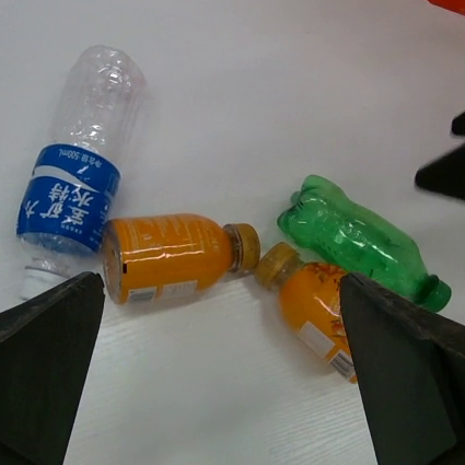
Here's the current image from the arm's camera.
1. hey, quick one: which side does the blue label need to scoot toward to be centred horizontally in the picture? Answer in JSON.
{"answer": "right"}
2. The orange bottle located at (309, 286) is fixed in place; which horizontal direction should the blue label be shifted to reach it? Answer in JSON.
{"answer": "right"}
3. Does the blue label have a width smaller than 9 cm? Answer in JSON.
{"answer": true}
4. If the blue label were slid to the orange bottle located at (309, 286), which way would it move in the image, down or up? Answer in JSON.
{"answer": "down"}
